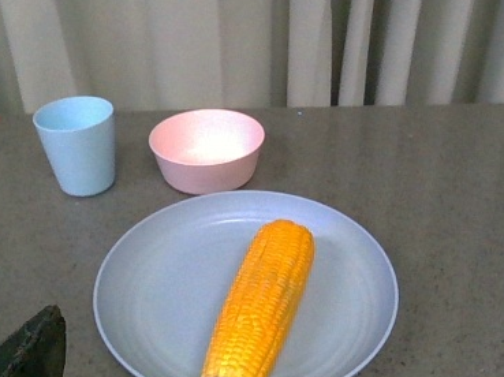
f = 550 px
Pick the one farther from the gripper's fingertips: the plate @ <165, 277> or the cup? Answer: the cup
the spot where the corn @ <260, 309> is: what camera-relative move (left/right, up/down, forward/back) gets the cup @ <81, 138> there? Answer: 16.1 cm right; 12.6 cm down; 15.0 cm back
